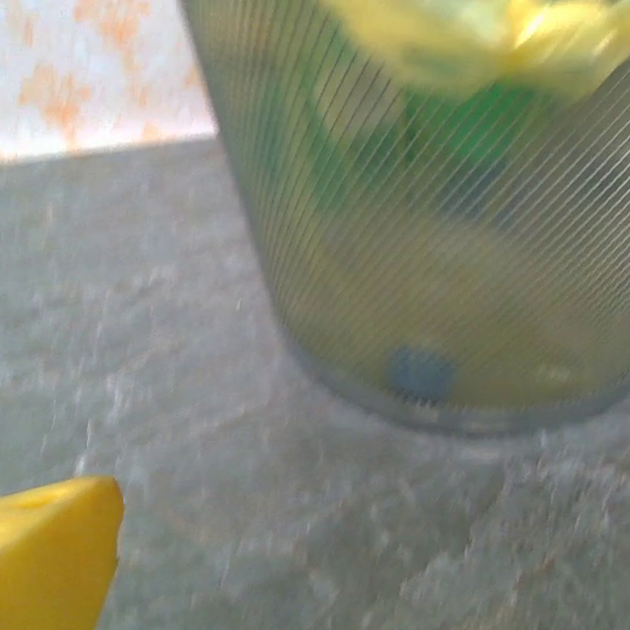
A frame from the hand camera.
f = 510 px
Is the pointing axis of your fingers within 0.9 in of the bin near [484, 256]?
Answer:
nope
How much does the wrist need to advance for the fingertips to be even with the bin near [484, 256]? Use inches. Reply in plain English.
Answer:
Around 2.8 in to go.
